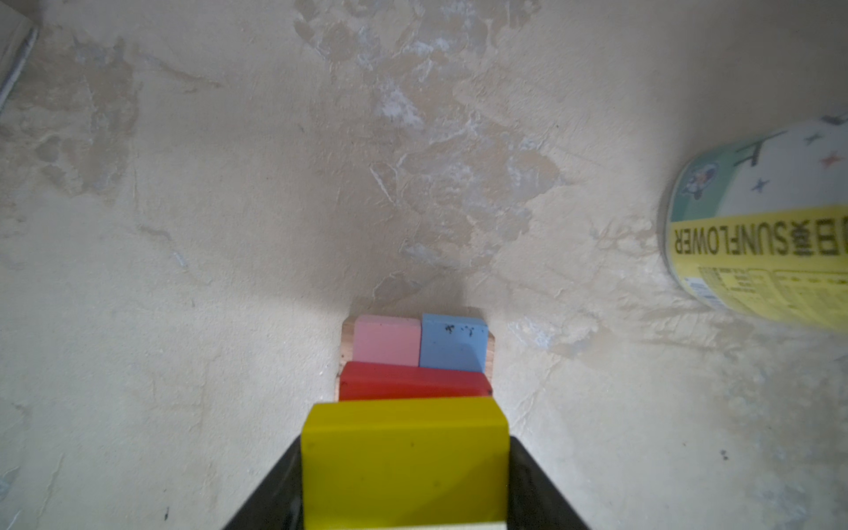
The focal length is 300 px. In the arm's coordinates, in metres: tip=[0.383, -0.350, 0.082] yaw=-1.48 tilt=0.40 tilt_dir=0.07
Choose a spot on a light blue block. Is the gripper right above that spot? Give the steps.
Light blue block: pixel (455, 337)
Where the gripper would land: (405, 427)
Offset right in the picture ≈ 0.022 m
Offset up in the picture ≈ 0.015 m
Picture right, in the arm's axes = (cos(yaw), sin(yaw)) = (cos(-1.48), sin(-1.48)) = (0.091, -0.996)
Picture up, in the arm's axes = (-sin(yaw), cos(yaw)) = (0.996, 0.091)
Move = offset right * picture right + offset up * picture up = 0.022 * (0.091, -0.996) + 0.015 * (0.996, 0.091) = (0.017, -0.021) m
Target = tip + move = (0.383, -0.350) + (0.017, -0.021) = (0.400, -0.371) m
Distance to move = sqrt(0.017^2 + (-0.021)^2) = 0.027 m
Lined up (within 0.02 m)? 0.027 >= 0.02, so no
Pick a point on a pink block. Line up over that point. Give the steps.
Pink block: pixel (387, 337)
Where the gripper would land: (405, 427)
Offset right in the picture ≈ -0.008 m
Offset up in the picture ≈ 0.016 m
Picture right, in the arm's axes = (cos(yaw), sin(yaw)) = (cos(-1.48), sin(-1.48)) = (0.091, -0.996)
Picture up, in the arm's axes = (-sin(yaw), cos(yaw)) = (0.996, 0.091)
Move = offset right * picture right + offset up * picture up = -0.008 * (0.091, -0.996) + 0.016 * (0.996, 0.091) = (0.015, 0.009) m
Target = tip + move = (0.383, -0.350) + (0.015, 0.009) = (0.398, -0.341) m
Distance to move = sqrt(0.015^2 + 0.009^2) = 0.017 m
Lined up before moving (within 0.02 m)? 0.017 < 0.02, so yes
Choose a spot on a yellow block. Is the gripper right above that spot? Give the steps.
Yellow block: pixel (404, 462)
Where the gripper would land: (405, 427)
Offset right in the picture ≈ 0.000 m
Offset up in the picture ≈ -0.004 m
Picture right, in the arm's axes = (cos(yaw), sin(yaw)) = (cos(-1.48), sin(-1.48)) = (0.091, -0.996)
Picture up, in the arm's axes = (-sin(yaw), cos(yaw)) = (0.996, 0.091)
Move = offset right * picture right + offset up * picture up = 0.000 * (0.091, -0.996) + (-0.004) * (0.996, 0.091) = (-0.004, 0.000) m
Target = tip + move = (0.383, -0.350) + (-0.004, 0.000) = (0.379, -0.350) m
Distance to move = sqrt((-0.004)^2 + 0.000^2) = 0.004 m
Lined up (within 0.02 m)? 0.004 < 0.02, so yes
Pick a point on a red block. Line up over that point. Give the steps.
Red block: pixel (369, 380)
Where the gripper would land: (405, 427)
Offset right in the picture ≈ -0.014 m
Offset up in the picture ≈ 0.004 m
Picture right, in the arm's axes = (cos(yaw), sin(yaw)) = (cos(-1.48), sin(-1.48)) = (0.091, -0.996)
Picture up, in the arm's axes = (-sin(yaw), cos(yaw)) = (0.996, 0.091)
Move = offset right * picture right + offset up * picture up = -0.014 * (0.091, -0.996) + 0.004 * (0.996, 0.091) = (0.003, 0.014) m
Target = tip + move = (0.383, -0.350) + (0.003, 0.014) = (0.386, -0.336) m
Distance to move = sqrt(0.003^2 + 0.014^2) = 0.014 m
Lined up before moving (within 0.02 m)? 0.014 < 0.02, so yes
